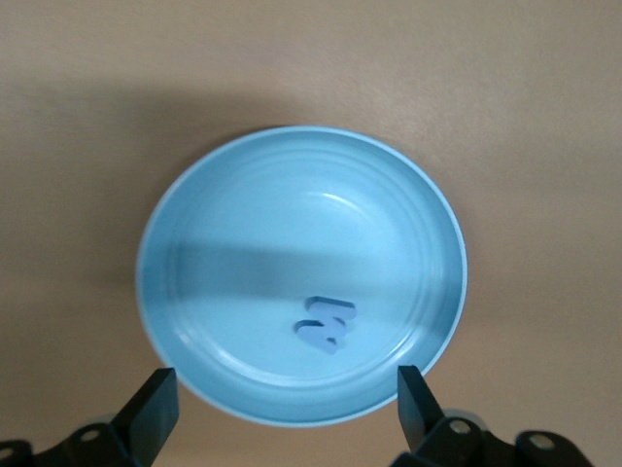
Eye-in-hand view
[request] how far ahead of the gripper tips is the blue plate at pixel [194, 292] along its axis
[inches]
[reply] 3.1
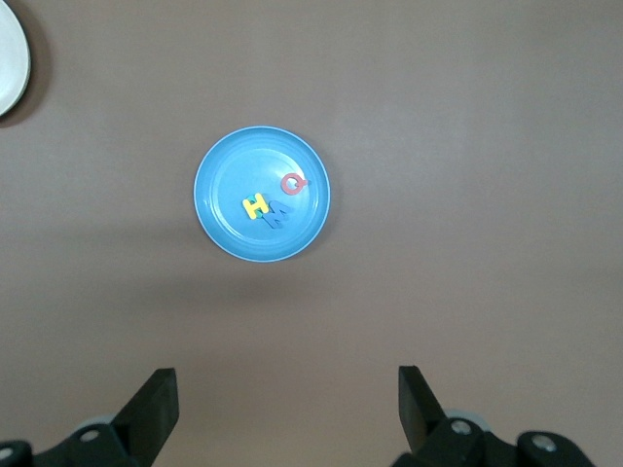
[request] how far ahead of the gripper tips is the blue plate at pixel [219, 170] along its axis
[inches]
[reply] 16.1
